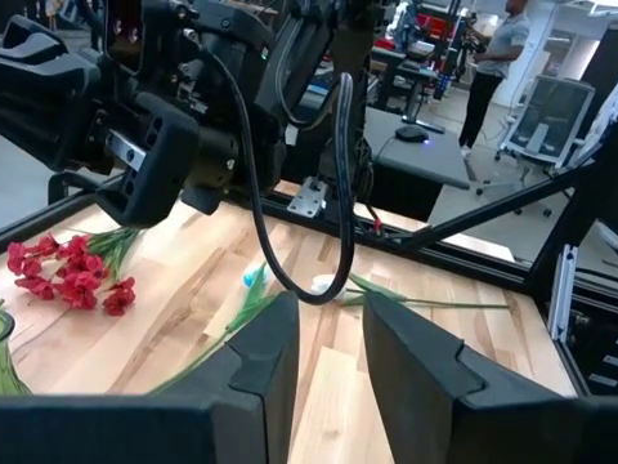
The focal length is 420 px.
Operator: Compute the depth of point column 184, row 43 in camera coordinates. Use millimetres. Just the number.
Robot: 247
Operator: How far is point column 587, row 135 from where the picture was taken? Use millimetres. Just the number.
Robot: 3549
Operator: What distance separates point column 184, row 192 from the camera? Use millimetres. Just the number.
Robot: 346
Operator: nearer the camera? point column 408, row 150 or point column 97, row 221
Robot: point column 97, row 221
